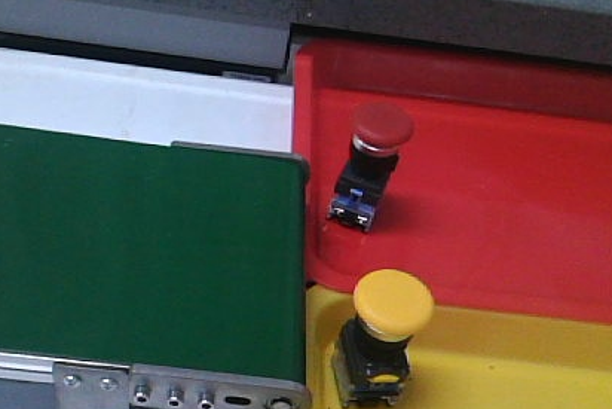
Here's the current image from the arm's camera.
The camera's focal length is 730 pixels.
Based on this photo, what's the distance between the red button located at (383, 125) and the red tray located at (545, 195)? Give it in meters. Approximately 0.163 meters
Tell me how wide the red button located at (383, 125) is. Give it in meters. Approximately 0.035 meters
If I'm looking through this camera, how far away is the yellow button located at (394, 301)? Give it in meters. Approximately 0.345 meters
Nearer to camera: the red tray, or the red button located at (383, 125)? The red button
